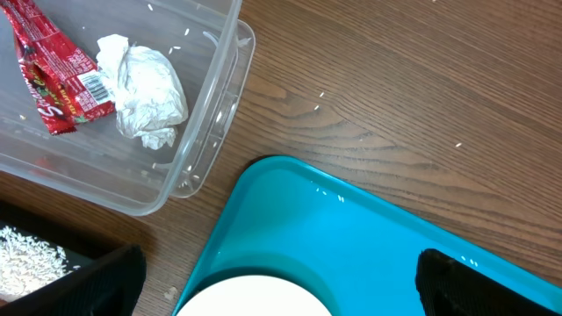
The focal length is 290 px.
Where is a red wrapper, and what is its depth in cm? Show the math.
Pixel: (59, 70)
Opposite edges: (22, 72), (78, 48)
Size in the image = √((78 - 22)² + (72 - 48)²) = 61 px
Real size ≈ 5.1 cm
Distance from the camera = focal length × real size / size in the image = 290 × 5.1 / 61 = 24.2 cm
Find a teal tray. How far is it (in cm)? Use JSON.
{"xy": [307, 231], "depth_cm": 30.6}
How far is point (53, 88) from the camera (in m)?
0.23
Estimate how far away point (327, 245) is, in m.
0.31
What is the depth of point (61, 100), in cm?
23.1
